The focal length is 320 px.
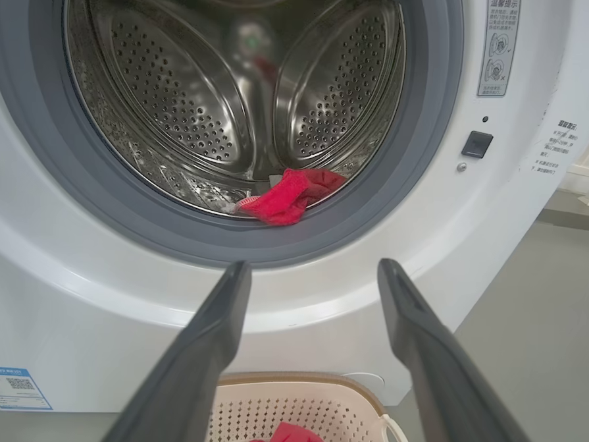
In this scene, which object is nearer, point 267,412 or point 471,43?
point 471,43

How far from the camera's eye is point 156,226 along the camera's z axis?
0.316 m

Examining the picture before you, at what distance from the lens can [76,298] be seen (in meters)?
0.348

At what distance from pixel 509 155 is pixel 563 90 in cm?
5.9

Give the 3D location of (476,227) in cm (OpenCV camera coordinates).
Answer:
(18.2, 0.7, 31.0)

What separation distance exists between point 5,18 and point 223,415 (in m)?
0.461

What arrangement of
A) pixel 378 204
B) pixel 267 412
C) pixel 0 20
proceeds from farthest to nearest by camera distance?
1. pixel 267 412
2. pixel 378 204
3. pixel 0 20

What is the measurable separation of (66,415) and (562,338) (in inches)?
46.13

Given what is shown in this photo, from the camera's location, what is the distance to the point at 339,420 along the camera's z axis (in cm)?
45.0

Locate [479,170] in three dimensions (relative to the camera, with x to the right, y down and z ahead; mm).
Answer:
(168, -45, 285)

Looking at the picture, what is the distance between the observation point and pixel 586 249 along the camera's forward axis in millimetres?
1283

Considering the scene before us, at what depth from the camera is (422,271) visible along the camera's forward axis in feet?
1.112

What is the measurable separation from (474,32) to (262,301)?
0.320m

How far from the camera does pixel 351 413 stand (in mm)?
441

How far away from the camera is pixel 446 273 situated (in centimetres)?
34.0

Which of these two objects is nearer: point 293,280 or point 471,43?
point 471,43

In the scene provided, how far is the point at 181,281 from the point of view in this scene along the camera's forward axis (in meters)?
0.350

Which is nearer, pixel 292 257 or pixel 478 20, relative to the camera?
pixel 478 20

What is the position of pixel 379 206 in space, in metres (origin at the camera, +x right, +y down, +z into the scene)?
(0.083, -0.014, 0.310)

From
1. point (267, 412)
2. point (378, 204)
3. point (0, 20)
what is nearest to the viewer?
point (0, 20)

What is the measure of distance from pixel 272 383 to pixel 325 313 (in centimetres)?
13.5

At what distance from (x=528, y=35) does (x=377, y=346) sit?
34.7cm

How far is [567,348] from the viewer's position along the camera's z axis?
822mm
